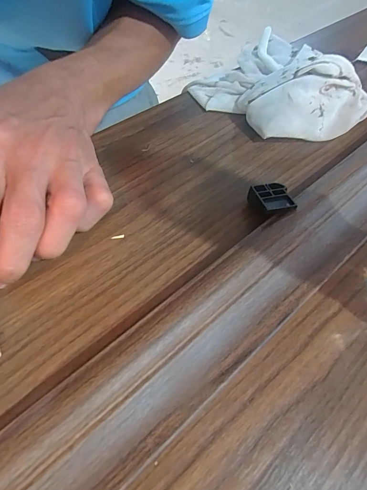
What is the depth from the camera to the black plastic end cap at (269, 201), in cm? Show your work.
Opposite edges: (247, 202), (295, 202)
True size across the view ≈ 3.1 cm
Size in the image = 295 - 247 = 48 px
Focal length ≈ 300 px
Depth = focal length · true size / size in the image = 300 · 3.1 / 48 = 19.4 cm
